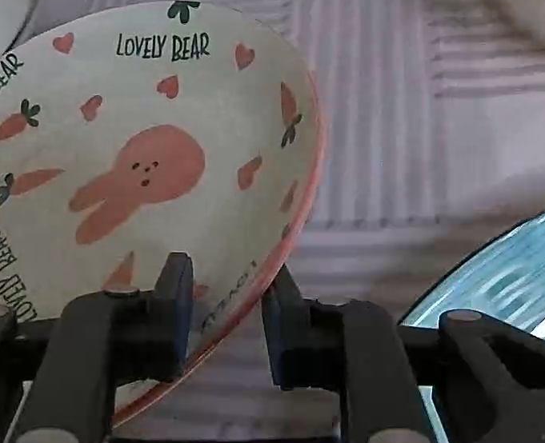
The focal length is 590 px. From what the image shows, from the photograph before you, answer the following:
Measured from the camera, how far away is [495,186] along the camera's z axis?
221 millimetres

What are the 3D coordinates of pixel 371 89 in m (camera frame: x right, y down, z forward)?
(0.045, -0.058, 0.261)

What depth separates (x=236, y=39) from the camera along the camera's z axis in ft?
0.657

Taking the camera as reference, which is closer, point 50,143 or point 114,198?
point 114,198

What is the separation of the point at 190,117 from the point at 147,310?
0.119 metres

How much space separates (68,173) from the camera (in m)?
0.216

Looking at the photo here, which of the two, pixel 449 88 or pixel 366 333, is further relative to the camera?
pixel 449 88

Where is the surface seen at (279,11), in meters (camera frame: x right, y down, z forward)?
(0.005, -0.111, 0.302)

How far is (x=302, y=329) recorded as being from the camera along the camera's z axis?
10.1 centimetres

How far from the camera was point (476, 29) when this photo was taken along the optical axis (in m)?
0.263

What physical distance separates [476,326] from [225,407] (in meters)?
0.133

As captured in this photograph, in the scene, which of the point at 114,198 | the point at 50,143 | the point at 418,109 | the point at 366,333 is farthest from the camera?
the point at 418,109

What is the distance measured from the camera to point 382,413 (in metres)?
0.068

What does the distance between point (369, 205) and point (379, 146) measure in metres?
0.028

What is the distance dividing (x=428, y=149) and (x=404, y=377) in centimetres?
17.5

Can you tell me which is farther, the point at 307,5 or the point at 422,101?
the point at 307,5

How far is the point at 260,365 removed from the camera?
0.209 metres

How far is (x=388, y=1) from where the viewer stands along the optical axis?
28.6 centimetres

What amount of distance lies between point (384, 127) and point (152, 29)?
0.104 m

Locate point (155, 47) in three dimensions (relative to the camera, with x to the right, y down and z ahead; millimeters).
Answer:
(-44, -66, 217)

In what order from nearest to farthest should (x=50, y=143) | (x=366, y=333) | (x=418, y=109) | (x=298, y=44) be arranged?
(x=366, y=333)
(x=50, y=143)
(x=418, y=109)
(x=298, y=44)

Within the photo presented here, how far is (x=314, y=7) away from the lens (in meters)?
0.298

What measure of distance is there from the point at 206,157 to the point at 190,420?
9.4cm
